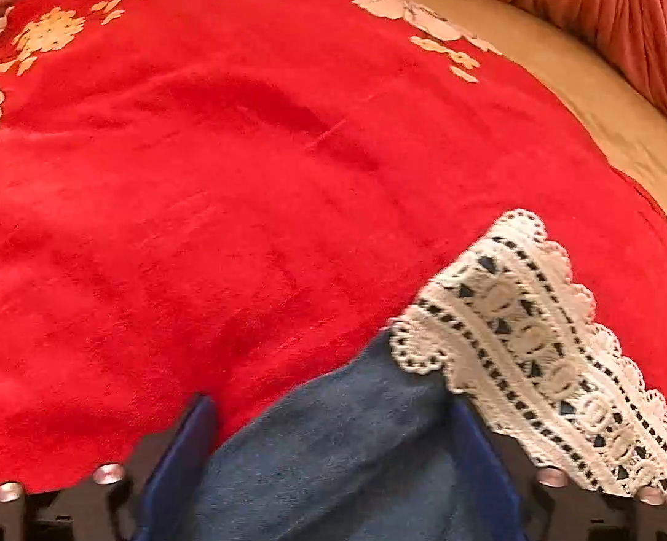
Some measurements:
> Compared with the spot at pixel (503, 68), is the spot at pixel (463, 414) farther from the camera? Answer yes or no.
No.
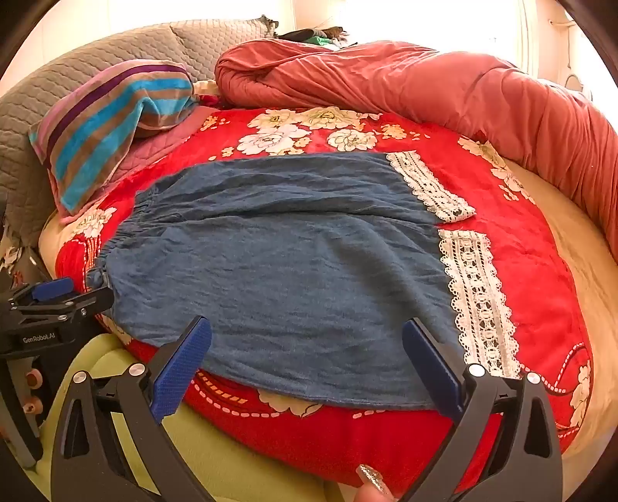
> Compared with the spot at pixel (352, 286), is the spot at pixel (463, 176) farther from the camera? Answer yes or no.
Yes.
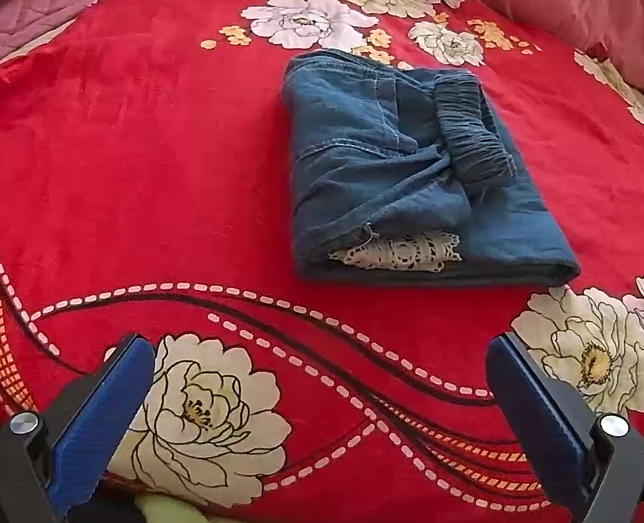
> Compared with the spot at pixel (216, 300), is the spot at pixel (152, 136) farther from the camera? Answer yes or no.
Yes.
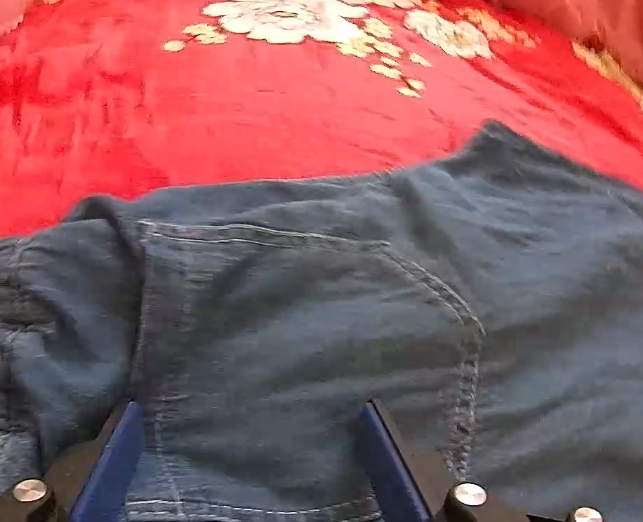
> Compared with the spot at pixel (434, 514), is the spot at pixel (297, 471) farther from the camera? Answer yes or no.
Yes.
